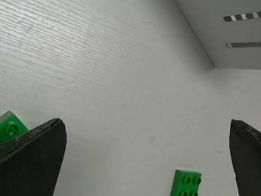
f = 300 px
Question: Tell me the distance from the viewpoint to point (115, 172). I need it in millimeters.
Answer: 287 millimeters.

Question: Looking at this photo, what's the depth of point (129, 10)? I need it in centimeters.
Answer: 27.7 centimeters.

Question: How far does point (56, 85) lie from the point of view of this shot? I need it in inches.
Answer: 9.9 inches.

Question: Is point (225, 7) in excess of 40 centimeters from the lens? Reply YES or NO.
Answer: NO.

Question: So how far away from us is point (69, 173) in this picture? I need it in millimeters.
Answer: 263 millimeters.

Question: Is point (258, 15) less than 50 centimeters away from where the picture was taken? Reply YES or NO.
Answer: YES.

